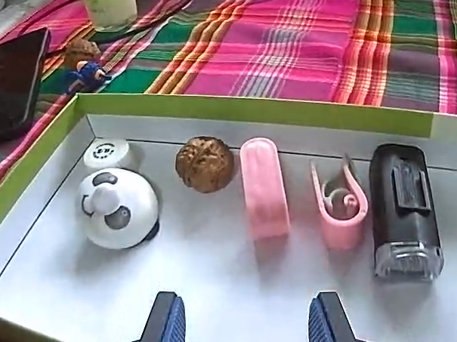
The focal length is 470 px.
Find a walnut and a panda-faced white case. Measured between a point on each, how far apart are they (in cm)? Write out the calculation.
Walnut: at (205, 164), depth ~ 22.4 cm
Panda-faced white case: at (119, 209), depth ~ 21.5 cm
Offset across the image ~ 4.6 cm
Depth offset = 22.4 - 21.5 = 0.9 cm
Total distance = sqrt(offset across the image**2 + depth offset**2) = sqrt(4.6**2 + 0.9**2) = 4.7 cm
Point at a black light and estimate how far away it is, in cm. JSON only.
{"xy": [405, 213], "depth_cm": 18.3}
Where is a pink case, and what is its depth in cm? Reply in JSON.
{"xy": [265, 190], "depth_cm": 20.3}
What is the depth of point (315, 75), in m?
0.301
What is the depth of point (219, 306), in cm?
19.2
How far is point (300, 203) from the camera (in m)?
0.224
